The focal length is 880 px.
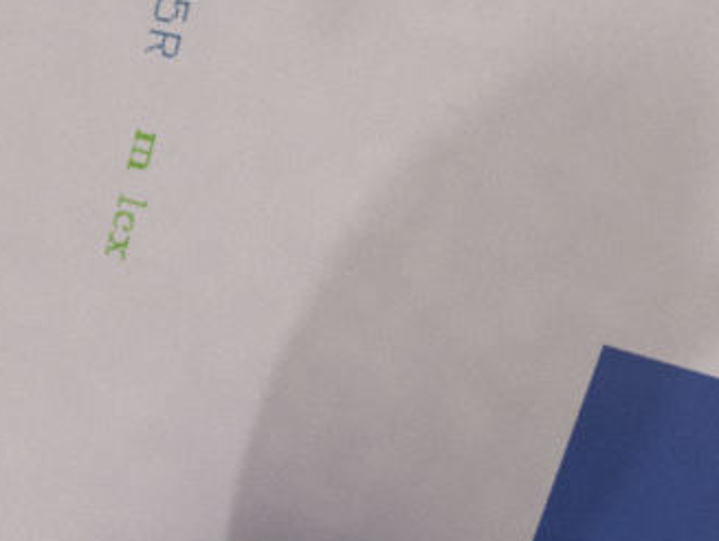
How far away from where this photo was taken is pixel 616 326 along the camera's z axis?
0.148 meters

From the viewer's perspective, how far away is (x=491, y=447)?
0.151 m

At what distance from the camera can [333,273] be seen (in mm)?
158

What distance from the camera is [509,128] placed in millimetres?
153

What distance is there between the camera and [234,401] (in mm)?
160
